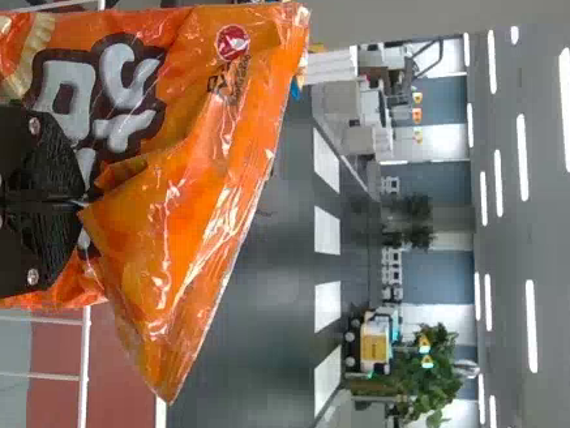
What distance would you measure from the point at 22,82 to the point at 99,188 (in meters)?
0.046

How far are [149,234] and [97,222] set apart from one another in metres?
0.016

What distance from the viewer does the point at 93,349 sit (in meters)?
1.943

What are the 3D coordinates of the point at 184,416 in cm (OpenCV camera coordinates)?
(-53.0, 107.1, 270.8)

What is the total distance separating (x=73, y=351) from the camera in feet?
5.990

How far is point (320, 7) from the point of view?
187.4 centimetres

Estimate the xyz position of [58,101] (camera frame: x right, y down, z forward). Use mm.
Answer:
(-74, -37, 161)

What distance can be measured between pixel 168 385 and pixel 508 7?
2099 mm

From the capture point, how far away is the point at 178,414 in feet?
8.678

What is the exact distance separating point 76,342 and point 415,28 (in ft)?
5.822

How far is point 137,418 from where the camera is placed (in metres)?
2.248

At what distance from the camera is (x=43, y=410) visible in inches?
66.30

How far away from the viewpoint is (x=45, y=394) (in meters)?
1.690

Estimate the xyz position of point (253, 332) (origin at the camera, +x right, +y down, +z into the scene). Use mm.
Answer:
(-233, 869, 3803)

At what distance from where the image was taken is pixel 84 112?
0.161m

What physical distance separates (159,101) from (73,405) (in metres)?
1.958

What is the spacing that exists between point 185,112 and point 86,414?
6.734 ft

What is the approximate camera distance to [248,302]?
3684mm
